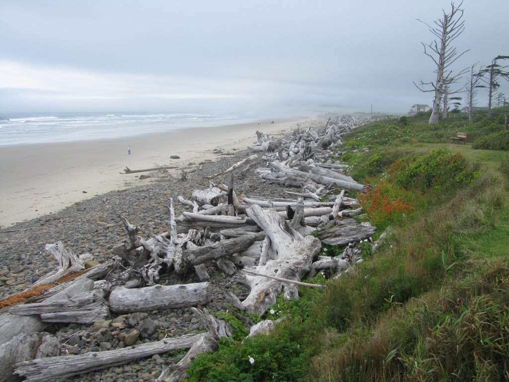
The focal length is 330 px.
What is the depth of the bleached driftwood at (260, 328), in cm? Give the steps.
Endpoints: (246, 337), (273, 322)
Actual size ≈ 36.8 cm
Apparent size = √((273 - 246)² + (337 - 322)²) = 31 px
Distance from the camera = focal length × actual size / apparent size = 330 × 36.8 / 31 = 391.7 cm
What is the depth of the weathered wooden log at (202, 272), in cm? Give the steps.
Endpoints: (199, 264), (204, 281)
Actual size ≈ 30.9 cm
Apparent size = √((204 - 199)² + (281 - 264)²) = 18 px
Distance from the camera = focal length × actual size / apparent size = 330 × 30.9 / 18 = 566.5 cm
